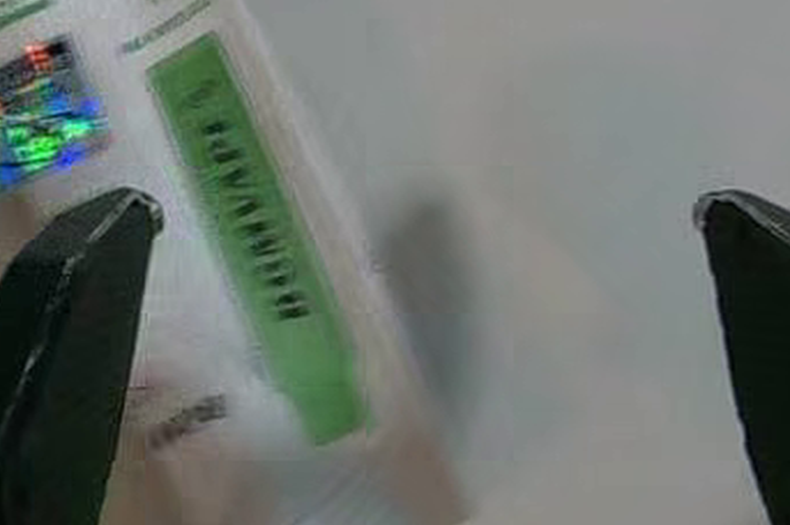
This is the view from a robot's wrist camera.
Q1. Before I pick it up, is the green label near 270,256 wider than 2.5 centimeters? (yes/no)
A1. no

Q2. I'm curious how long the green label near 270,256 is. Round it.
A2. 7 centimeters.

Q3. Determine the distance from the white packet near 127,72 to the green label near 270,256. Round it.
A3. Straight line: 4 centimeters.

